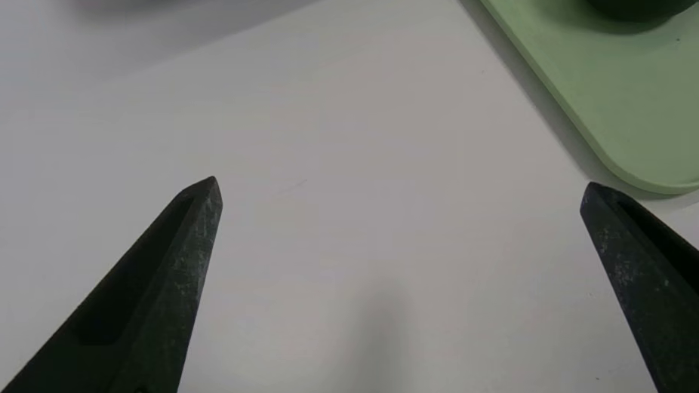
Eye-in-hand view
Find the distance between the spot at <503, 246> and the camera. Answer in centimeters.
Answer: 23.3 centimeters
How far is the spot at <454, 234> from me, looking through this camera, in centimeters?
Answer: 23.9 centimeters
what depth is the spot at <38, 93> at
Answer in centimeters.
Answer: 32.9 centimeters
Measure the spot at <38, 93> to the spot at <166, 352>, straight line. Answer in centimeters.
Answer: 31.2 centimeters
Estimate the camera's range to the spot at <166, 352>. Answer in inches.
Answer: 3.4 inches
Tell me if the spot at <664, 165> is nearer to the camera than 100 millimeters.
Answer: no
